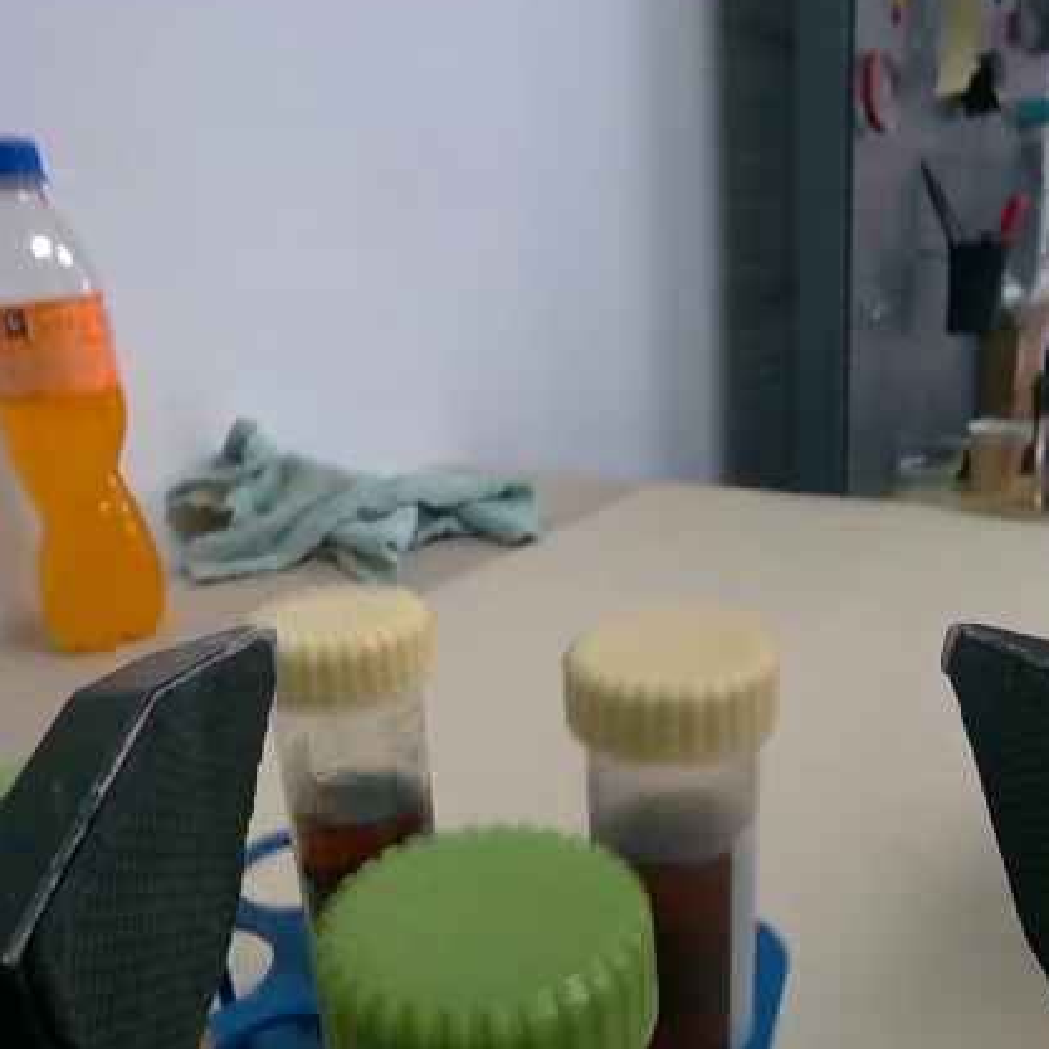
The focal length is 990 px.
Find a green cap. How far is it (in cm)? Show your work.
Position in the image: (486, 979)
Edges: (319, 995), (653, 969)
Size in pixels = sqrt((653 - 319)^2 + (995 - 969)^2) = 335 px
Physical size ≈ 3.1 cm
Depth = focal length * physical size / size in pixels = 990 * 3.1 / 335 = 9.2 cm
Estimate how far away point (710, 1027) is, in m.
0.17
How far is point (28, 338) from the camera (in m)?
0.46
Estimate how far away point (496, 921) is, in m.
0.10
